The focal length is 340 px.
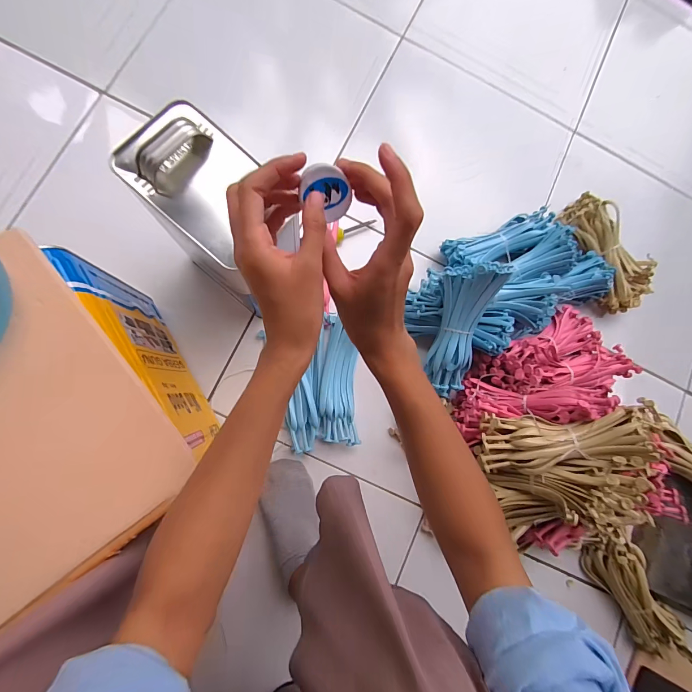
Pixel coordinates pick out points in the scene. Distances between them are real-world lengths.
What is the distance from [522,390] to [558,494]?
5.72 inches

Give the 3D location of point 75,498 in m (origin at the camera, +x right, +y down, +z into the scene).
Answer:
(-0.283, 0.160, 0.351)

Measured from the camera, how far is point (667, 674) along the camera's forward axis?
0.577m

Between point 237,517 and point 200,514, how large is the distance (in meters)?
0.027

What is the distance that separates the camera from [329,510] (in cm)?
35.1

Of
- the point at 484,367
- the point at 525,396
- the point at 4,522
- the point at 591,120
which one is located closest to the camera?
the point at 4,522

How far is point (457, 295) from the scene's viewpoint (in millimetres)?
480

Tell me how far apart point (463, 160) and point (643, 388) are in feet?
2.038

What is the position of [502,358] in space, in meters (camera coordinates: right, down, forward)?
(0.247, 0.020, 0.529)

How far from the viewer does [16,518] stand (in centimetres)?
31.4

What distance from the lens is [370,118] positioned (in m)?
0.766

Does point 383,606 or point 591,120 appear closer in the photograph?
point 383,606

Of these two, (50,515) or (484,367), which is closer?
(50,515)

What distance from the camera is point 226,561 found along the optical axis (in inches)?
9.45

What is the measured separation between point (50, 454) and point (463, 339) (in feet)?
1.680

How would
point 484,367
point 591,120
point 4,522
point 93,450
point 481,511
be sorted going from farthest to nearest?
point 591,120 > point 484,367 > point 93,450 > point 4,522 > point 481,511

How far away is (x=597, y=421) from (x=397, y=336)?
347 mm

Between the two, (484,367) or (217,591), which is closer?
(217,591)

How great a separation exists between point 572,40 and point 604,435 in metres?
0.808

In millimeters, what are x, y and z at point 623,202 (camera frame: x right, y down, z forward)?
(727, -376, 880)

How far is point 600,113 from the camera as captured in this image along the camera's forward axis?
1167mm

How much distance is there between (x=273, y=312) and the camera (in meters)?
0.234

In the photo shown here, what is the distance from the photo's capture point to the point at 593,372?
0.507 metres
